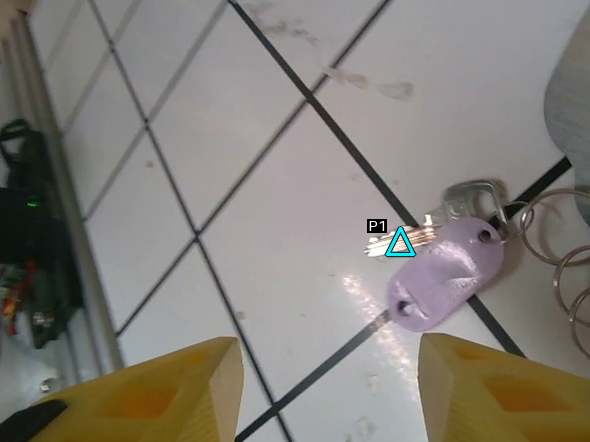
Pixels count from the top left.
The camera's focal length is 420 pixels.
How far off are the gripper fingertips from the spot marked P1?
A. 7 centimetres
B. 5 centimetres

A.

